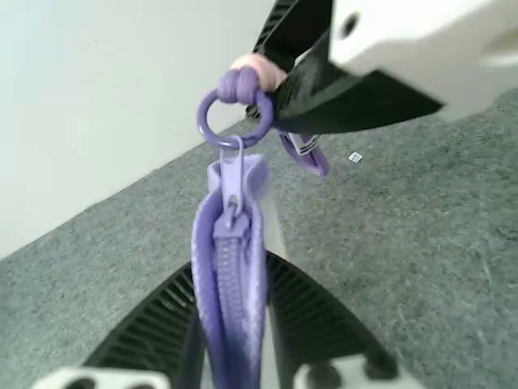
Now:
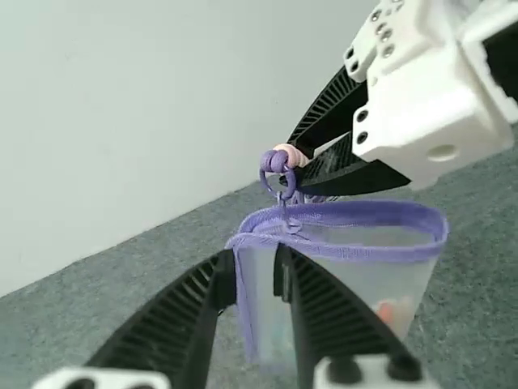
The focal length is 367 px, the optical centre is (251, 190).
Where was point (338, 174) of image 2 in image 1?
moved
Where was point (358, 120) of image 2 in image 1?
moved
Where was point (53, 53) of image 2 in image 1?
out of view
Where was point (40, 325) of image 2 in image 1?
[57, 279]
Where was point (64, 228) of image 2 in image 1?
[71, 171]
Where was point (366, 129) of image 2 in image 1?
moved
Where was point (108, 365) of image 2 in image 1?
on the gripper
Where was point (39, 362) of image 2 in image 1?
[60, 318]
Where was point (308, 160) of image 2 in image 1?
moved
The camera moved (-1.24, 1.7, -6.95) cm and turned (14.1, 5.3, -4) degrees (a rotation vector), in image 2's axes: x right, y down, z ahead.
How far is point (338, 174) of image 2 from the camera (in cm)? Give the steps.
Same point in image 1: it moved, so can't triangulate
Estimated depth ≈ 15.6 cm
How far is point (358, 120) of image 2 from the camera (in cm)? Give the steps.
Same point in image 1: it moved, so can't triangulate
Estimated depth ≈ 14.5 cm
